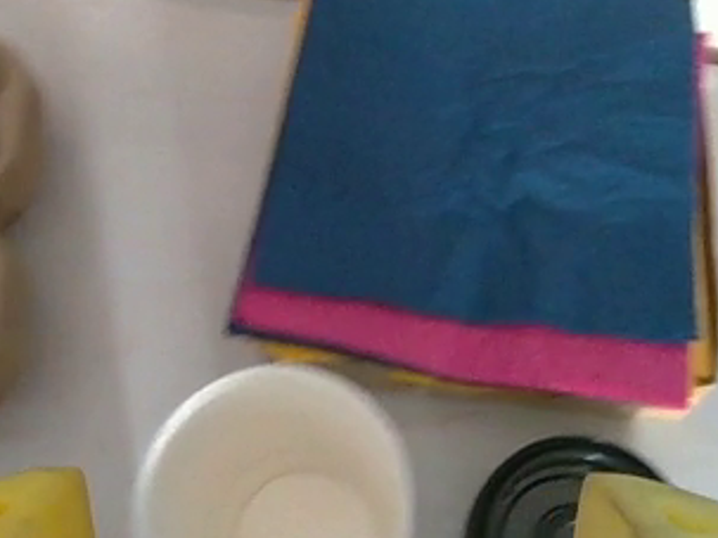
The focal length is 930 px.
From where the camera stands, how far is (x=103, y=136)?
544 mm

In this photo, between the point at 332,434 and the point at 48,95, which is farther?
the point at 48,95

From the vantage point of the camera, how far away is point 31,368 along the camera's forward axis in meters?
0.49

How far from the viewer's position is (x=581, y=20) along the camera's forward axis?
1.573 feet

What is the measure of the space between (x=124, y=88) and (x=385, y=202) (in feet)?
0.69

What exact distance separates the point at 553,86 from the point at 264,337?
0.626ft

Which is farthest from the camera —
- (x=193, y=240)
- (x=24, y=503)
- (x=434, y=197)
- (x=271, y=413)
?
(x=193, y=240)

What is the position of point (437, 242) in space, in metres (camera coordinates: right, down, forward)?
(0.036, -0.013, 0.433)

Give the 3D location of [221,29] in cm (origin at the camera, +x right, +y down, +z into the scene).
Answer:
(-8.6, -15.0, 57.2)

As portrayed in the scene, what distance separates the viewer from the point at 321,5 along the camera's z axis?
1.585ft

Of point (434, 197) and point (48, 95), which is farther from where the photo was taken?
point (48, 95)

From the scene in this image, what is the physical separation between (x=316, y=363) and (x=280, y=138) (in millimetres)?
110

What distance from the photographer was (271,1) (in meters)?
0.58

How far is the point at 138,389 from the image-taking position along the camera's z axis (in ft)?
1.58

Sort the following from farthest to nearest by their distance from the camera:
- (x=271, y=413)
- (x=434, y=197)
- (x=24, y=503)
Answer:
(x=434, y=197) → (x=271, y=413) → (x=24, y=503)

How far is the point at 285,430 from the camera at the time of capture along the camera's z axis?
0.35 m

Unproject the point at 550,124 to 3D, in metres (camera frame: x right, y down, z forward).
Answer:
(0.094, -0.071, 0.456)

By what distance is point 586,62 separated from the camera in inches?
18.41

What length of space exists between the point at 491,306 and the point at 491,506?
0.09 meters

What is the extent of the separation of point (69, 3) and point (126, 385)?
264 mm

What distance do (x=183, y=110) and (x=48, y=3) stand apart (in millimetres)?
131

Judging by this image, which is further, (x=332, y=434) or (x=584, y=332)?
(x=584, y=332)

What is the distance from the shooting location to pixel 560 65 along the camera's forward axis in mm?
469
